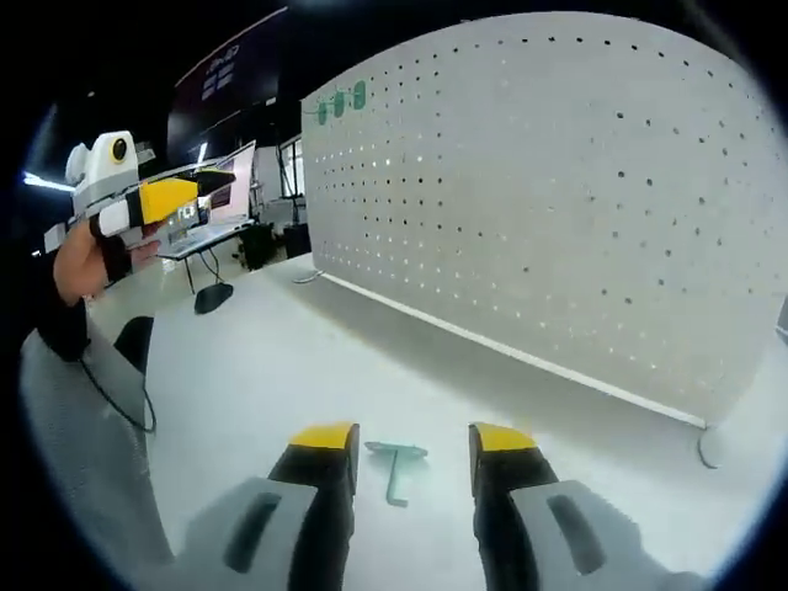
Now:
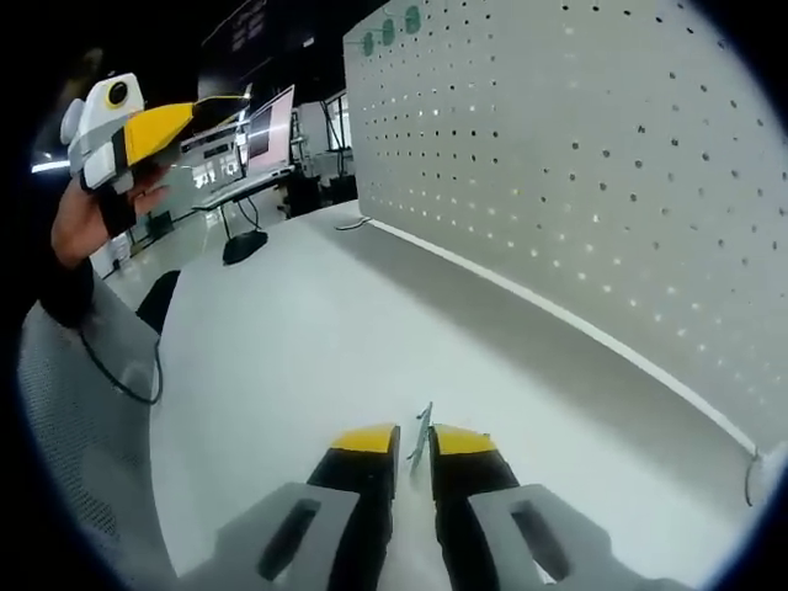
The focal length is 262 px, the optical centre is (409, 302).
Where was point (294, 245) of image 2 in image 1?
[258, 297]
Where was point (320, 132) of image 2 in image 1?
[274, 178]
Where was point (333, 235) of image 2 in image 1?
[291, 288]
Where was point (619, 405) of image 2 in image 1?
[556, 414]
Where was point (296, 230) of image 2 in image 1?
[258, 283]
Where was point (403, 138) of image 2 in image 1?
[358, 203]
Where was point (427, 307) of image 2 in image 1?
[383, 352]
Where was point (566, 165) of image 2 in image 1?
[493, 226]
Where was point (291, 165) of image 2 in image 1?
[250, 219]
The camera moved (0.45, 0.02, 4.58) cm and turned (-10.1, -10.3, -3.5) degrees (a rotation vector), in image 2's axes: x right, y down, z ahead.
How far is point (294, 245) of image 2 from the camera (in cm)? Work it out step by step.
In image 1: (258, 297)
Lens distortion: too large to triangulate
Depth by eye ≈ 40.2 cm
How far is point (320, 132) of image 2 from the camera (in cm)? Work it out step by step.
In image 1: (274, 178)
Lens distortion: too large to triangulate
Depth by eye ≈ 468.3 cm
